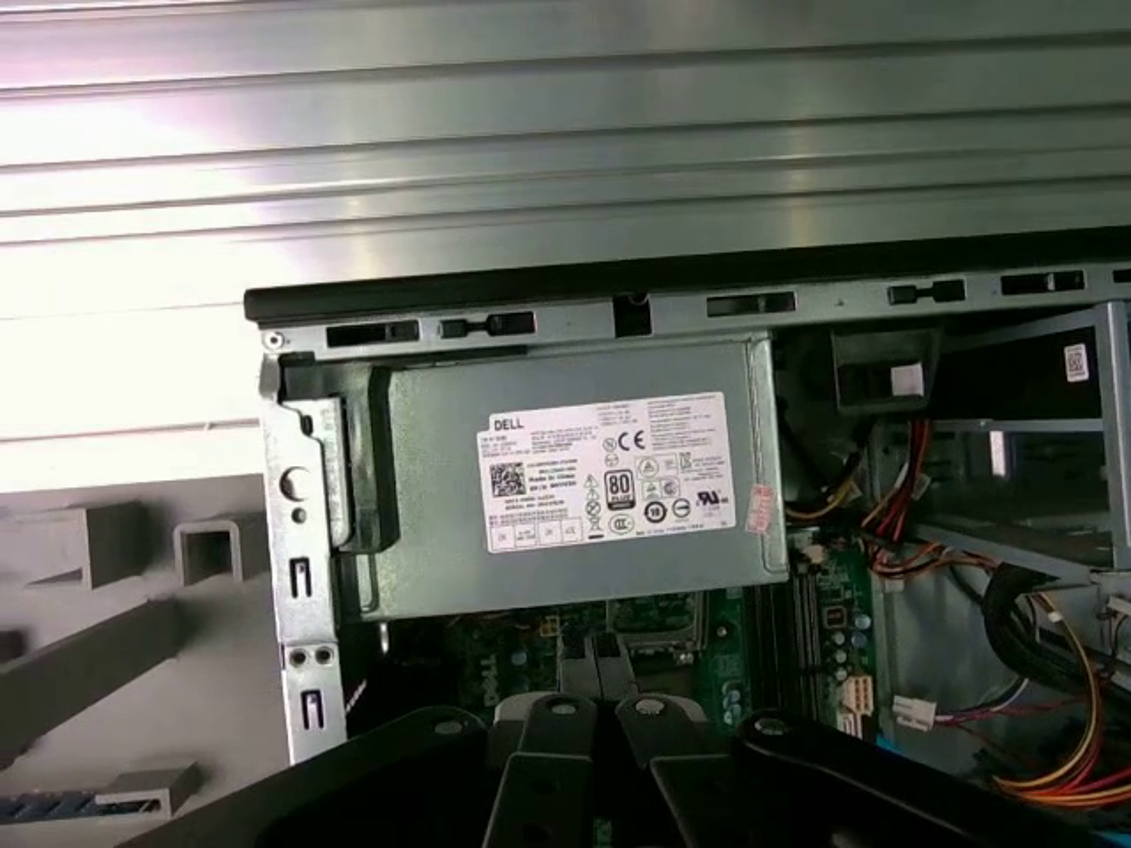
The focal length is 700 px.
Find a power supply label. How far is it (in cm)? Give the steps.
Location: (622, 469)
Endpoints: (481, 485), (728, 458)
Span in pixels = sqrt((728 - 481)^2 + (485 - 458)^2) = 248 px
Physical span: about 7.7 cm
Distance from the camera = focal length * physical span / span in pixels = 700 * 7.7 / 248 = 21.7 cm
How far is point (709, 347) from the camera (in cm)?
21.7
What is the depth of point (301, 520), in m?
0.20
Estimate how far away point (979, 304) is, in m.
0.21
